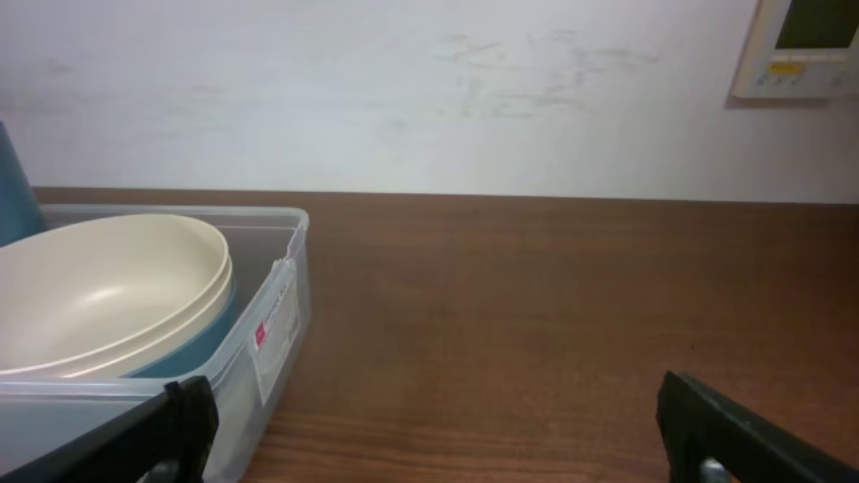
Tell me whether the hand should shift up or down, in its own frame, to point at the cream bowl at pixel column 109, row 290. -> down
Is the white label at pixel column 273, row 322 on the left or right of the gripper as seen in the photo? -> left
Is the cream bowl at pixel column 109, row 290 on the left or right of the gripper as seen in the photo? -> left
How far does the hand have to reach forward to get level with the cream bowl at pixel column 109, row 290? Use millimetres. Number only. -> 224
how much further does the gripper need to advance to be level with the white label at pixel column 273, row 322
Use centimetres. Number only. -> 15.5
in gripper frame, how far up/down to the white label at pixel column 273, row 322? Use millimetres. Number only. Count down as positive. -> 90
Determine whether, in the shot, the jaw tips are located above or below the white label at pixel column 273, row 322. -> below
